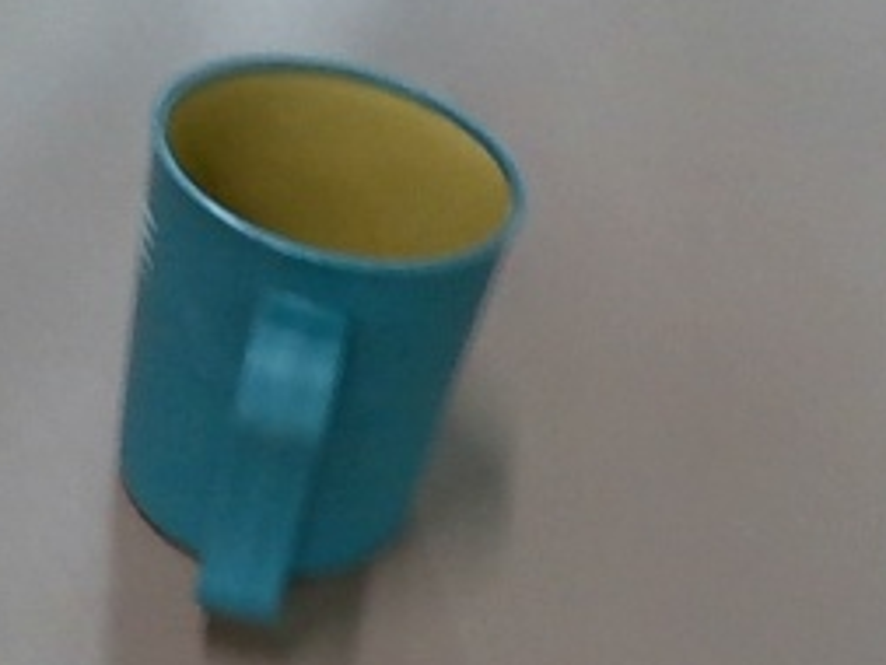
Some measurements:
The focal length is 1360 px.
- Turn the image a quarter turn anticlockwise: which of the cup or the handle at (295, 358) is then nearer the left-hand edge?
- the cup
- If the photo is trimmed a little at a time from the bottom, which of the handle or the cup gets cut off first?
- the handle
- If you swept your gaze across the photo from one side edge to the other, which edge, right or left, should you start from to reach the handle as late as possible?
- right
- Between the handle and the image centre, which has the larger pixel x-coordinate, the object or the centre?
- the centre
